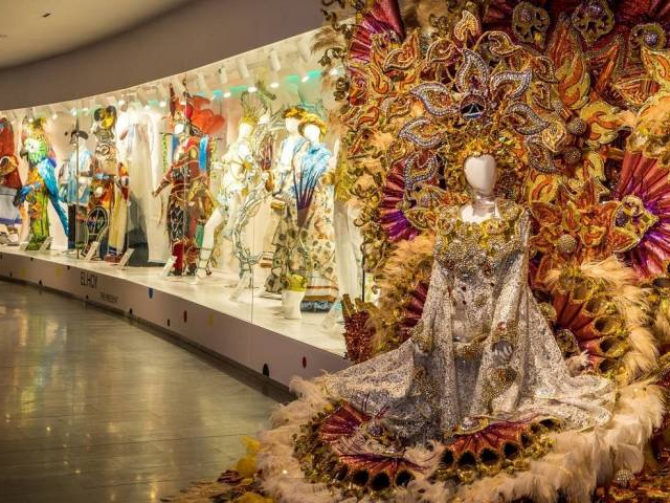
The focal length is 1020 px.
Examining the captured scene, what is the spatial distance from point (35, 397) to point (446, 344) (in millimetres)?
3209

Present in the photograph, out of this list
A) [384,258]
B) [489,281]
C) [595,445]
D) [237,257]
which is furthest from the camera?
[237,257]

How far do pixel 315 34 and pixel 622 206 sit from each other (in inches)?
103

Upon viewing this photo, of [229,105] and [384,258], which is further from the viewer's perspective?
[229,105]

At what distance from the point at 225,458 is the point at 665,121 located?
8.93ft

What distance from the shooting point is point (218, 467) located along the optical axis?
510 centimetres

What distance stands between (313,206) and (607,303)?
10.0 ft

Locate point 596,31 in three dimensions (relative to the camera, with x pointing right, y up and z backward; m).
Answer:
(1.25, 1.05, -4.88)

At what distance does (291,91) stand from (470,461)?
4091 mm

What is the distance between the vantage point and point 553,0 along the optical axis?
501cm

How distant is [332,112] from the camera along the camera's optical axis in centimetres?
609

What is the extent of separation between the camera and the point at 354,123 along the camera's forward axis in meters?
5.66

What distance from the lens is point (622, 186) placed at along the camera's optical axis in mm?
4713

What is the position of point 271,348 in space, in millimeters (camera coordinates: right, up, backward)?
(-458, -700, -7396)

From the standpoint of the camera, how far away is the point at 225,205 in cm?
921

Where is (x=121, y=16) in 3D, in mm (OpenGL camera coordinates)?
(-2214, 2443, -10642)

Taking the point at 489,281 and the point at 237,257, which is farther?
the point at 237,257

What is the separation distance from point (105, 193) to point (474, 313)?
29.7 feet

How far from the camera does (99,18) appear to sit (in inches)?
430

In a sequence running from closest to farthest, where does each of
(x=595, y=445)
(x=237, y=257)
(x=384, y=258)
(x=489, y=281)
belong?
(x=595, y=445) < (x=489, y=281) < (x=384, y=258) < (x=237, y=257)

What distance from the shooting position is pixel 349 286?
670 centimetres

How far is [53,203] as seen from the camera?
15.4 m

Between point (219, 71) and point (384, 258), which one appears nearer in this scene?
point (384, 258)
